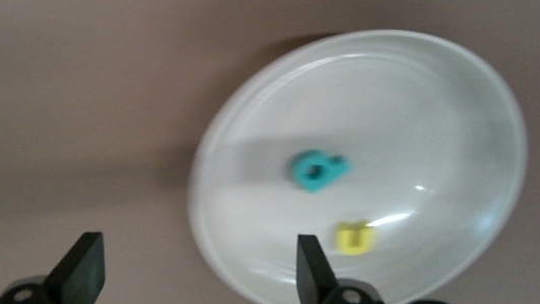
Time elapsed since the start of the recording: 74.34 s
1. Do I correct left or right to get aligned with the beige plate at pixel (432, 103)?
Right.
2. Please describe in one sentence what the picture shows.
The picture shows a white plate on a plain brownish surface, holding a small teal object with a hole and a small yellow object, with dark gripper fingers visible at the bottom edge.
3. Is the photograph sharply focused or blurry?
Somewhat blurry
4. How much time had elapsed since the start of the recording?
74.34 s
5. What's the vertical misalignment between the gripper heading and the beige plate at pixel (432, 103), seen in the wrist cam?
5.2 centimeters up.
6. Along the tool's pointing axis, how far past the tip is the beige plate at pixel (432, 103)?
~7.7 centimeters.
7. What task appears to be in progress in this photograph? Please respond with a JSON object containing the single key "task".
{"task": "picking up or placing small objects on a plate with a gripper"}
